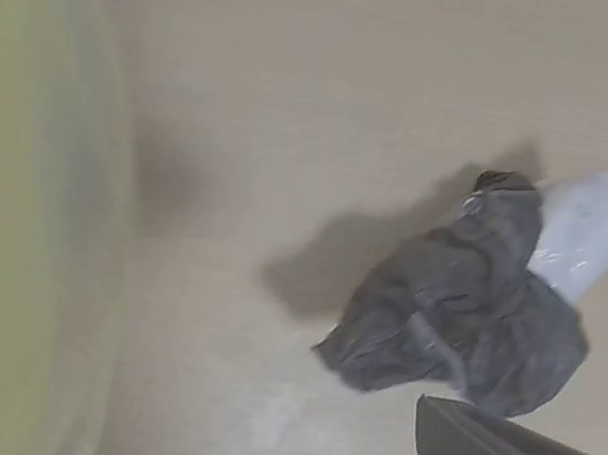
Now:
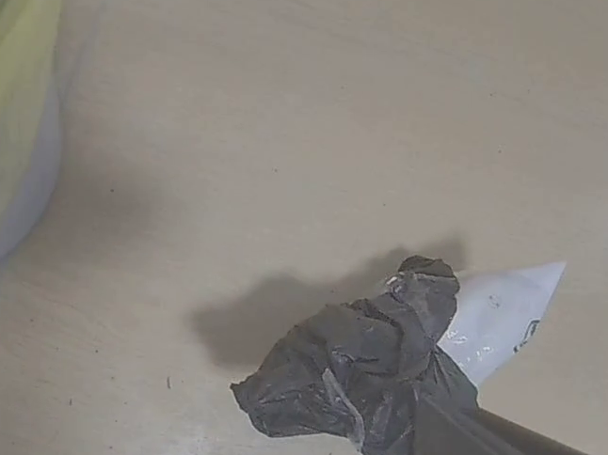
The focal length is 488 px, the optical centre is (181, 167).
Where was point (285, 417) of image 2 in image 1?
[375, 370]
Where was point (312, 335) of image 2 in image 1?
[391, 277]
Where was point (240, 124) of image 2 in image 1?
[276, 60]
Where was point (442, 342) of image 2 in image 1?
[533, 264]
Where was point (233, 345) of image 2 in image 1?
[309, 295]
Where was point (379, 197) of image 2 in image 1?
[439, 112]
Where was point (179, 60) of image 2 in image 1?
[198, 4]
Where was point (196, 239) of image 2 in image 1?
[250, 190]
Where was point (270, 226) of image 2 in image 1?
[327, 162]
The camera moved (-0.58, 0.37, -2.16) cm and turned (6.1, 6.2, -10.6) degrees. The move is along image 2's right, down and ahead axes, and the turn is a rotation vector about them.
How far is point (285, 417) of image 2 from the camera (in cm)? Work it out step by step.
Same point in image 1: (375, 370)
Lens distortion: too large to triangulate
Depth ≈ 21.9 cm
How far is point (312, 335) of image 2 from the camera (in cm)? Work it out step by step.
Same point in image 1: (391, 277)
Lens distortion: too large to triangulate
Depth ≈ 24.0 cm
